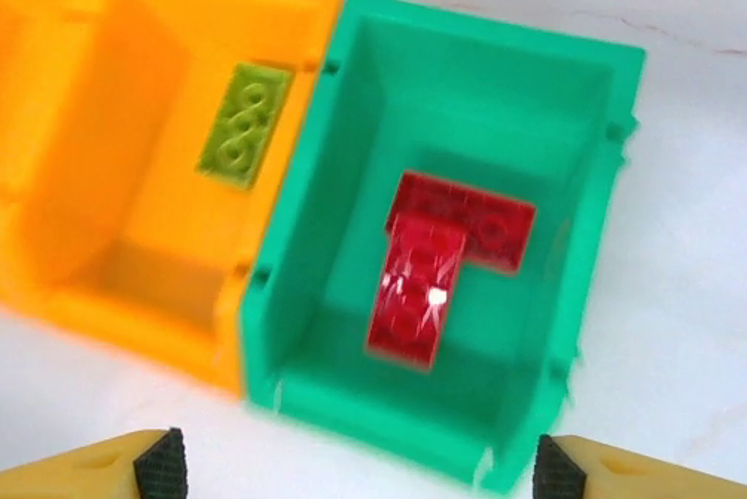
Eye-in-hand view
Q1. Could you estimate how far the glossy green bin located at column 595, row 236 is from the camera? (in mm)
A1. 208 mm

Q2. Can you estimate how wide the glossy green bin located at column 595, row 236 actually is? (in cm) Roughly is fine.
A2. 12 cm

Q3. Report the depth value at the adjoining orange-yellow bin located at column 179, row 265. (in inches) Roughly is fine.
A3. 12 in

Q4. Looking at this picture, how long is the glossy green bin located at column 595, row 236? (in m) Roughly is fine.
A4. 0.18 m

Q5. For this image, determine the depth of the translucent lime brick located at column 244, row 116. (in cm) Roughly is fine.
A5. 30 cm

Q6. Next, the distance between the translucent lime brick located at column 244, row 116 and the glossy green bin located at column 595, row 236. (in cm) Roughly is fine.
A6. 18 cm

